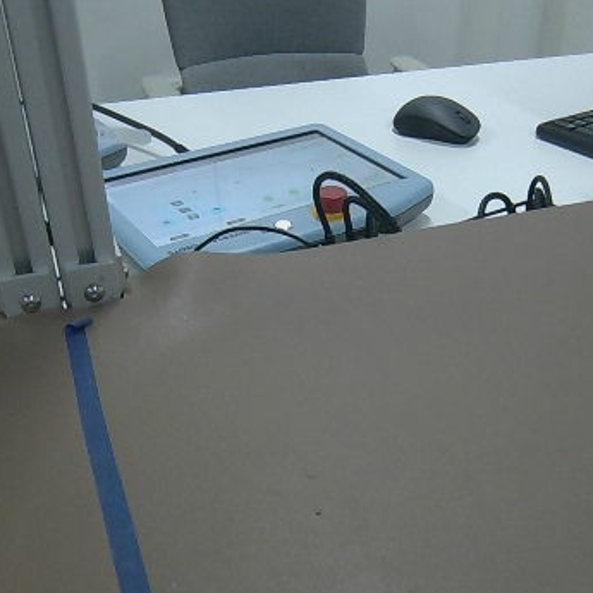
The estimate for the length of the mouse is 9.5 cm.
